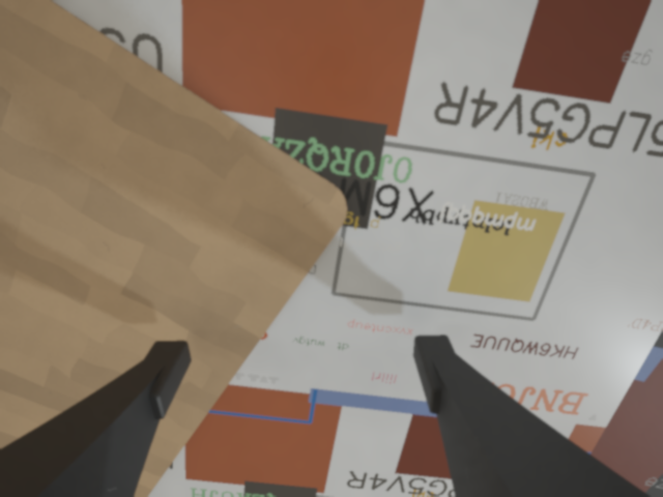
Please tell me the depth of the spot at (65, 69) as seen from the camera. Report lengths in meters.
0.091 m

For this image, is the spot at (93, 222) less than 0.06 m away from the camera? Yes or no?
no

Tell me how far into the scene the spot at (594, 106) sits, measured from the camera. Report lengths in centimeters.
9.5 cm

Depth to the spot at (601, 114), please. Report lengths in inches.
3.8 in

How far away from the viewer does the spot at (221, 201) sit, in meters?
0.103 m

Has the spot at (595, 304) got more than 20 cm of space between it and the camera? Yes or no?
no

